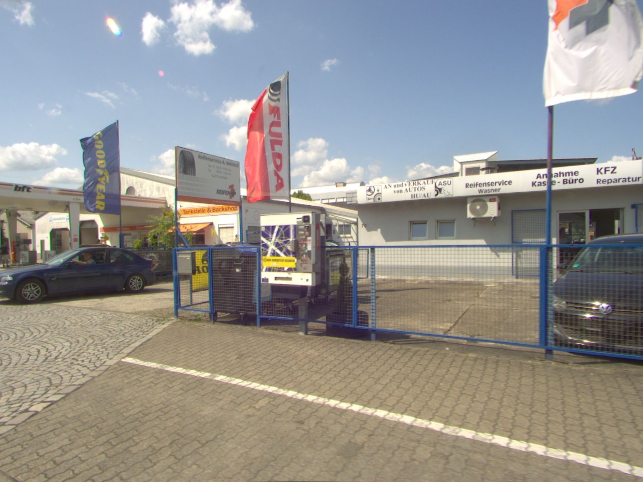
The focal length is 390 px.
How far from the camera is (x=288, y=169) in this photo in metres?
11.2

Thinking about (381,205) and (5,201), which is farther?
(5,201)

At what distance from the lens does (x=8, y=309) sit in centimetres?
853

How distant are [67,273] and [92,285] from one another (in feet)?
2.40

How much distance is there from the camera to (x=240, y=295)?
21.8 feet

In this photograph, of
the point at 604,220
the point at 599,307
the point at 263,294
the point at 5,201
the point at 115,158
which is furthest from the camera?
the point at 5,201

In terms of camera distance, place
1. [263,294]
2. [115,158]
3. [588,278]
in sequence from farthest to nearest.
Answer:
[115,158] → [263,294] → [588,278]

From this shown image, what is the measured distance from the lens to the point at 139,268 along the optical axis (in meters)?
11.8

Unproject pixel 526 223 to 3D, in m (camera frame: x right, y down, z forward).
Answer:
(6.51, -0.55, 13.06)

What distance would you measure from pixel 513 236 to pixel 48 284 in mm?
13842

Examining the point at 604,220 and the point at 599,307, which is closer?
the point at 599,307

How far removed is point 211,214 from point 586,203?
2347 centimetres

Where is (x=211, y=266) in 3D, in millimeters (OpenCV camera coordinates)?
(-1970, 429, 6920)

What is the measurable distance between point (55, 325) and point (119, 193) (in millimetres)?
9313

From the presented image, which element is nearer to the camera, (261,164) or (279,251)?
(279,251)

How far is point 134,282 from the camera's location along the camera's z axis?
11.7 m

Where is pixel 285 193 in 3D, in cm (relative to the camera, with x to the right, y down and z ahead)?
(-102, -130, 1102)

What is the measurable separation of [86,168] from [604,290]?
52.8 ft

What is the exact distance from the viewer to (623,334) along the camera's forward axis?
15.0 ft

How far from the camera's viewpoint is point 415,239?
14.8 metres

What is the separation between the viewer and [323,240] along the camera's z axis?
6.04m

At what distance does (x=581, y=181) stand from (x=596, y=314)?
8.85m

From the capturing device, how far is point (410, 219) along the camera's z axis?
14797 millimetres
